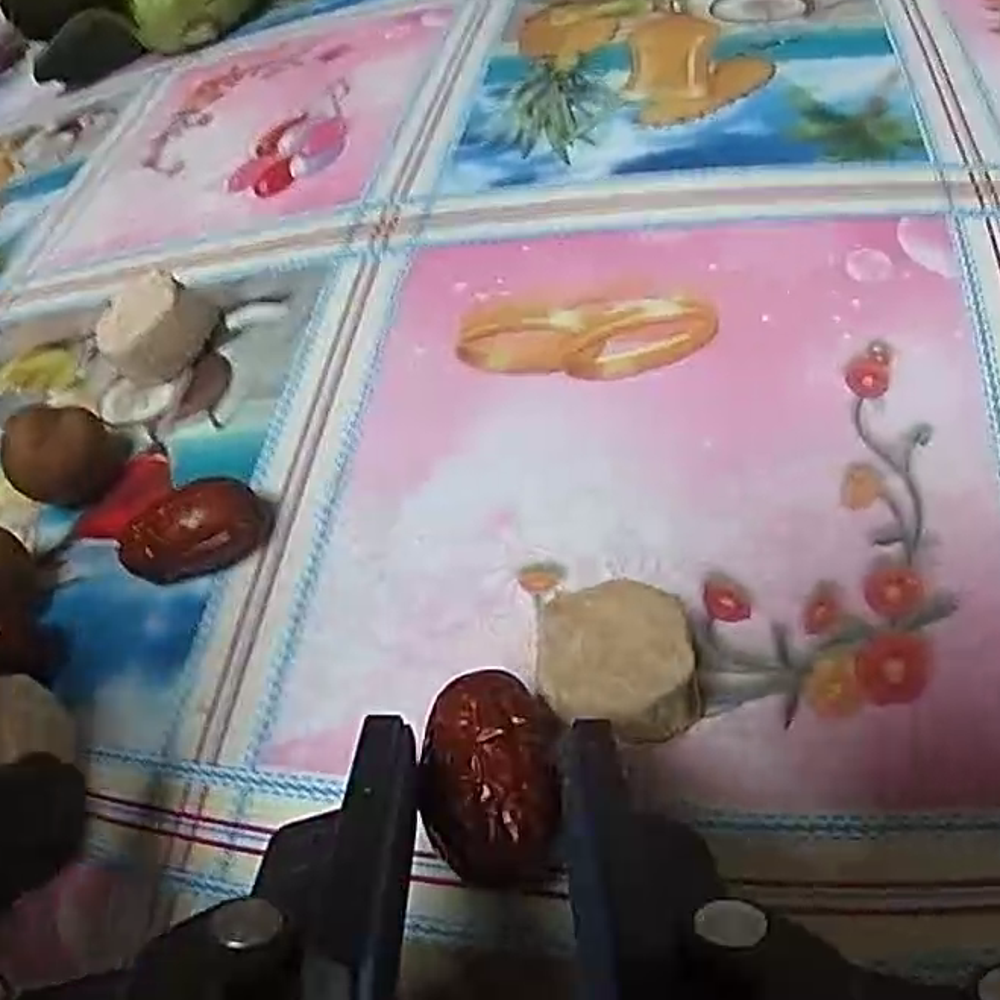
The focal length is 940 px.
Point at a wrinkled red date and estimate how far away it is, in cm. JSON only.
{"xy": [493, 808], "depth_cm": 11.4}
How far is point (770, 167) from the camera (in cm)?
19.8
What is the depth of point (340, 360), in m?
0.198
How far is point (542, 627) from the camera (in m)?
0.133
